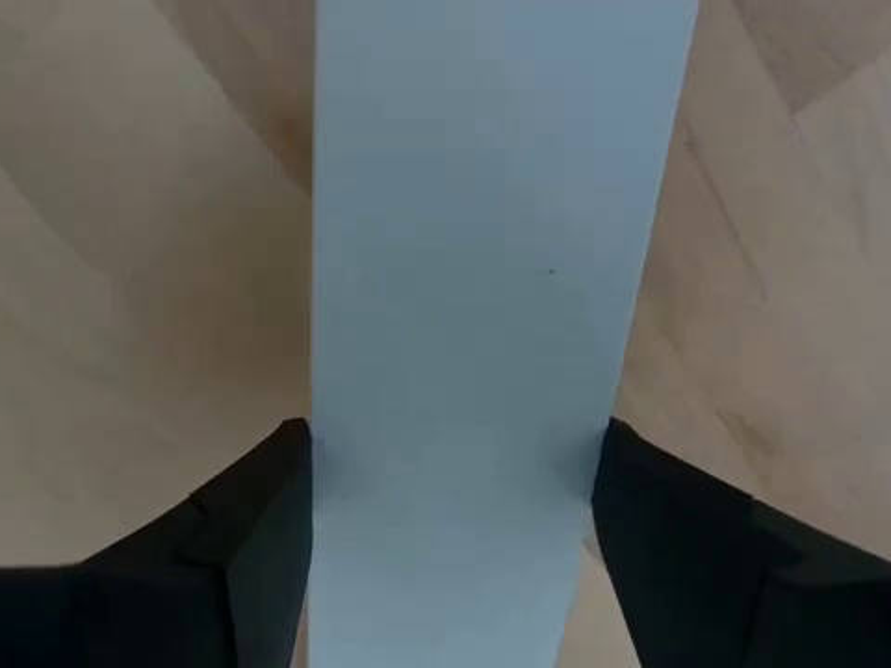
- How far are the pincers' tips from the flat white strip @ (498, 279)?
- 3.5 cm
